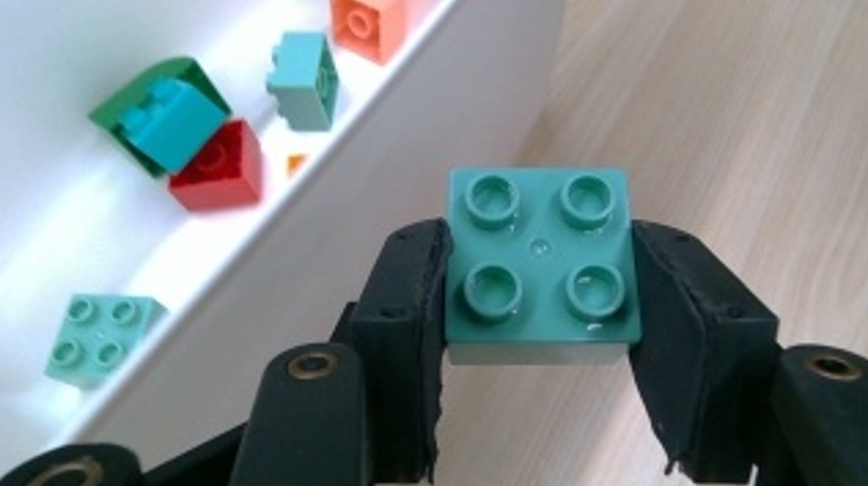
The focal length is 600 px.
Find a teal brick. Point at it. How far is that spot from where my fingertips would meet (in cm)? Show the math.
Where the fingertips would meet: at (539, 281), depth ≈ 11.4 cm
Teal brick: at (105, 325), depth ≈ 21.9 cm
Ahead = object depth - fingertip depth = 21.9 - 11.4 = 10.5 cm
Right of the fingertips ≈ -15.1 cm
Down from the fingertips ≈ 2.3 cm
Total distance = √(ahead² + right² + down²) = √(10.5² + (-15.1)² + 2.3²) = 18.5 cm
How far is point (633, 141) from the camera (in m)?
0.29
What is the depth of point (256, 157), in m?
0.26
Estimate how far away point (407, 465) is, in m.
0.07
